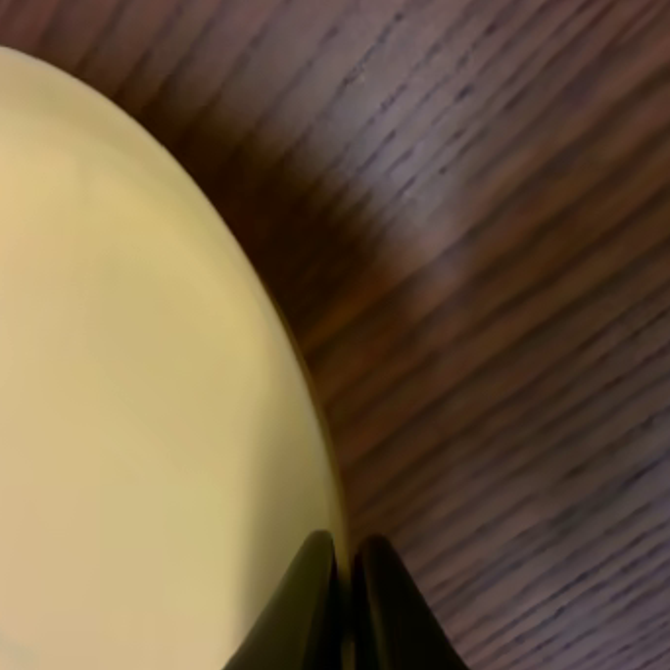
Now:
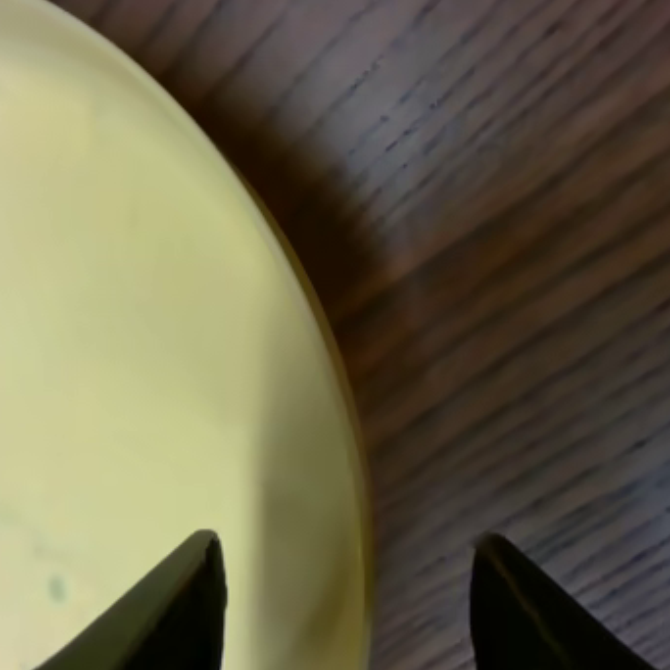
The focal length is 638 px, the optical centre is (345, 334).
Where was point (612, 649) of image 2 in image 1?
on the gripper
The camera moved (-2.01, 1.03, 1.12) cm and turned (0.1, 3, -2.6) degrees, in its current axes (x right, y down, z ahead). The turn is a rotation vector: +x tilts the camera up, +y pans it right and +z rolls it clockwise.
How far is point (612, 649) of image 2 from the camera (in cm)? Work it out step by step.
Same point in image 1: it moves with the camera, so can't triangulate
Depth by eye ≈ 6.1 cm
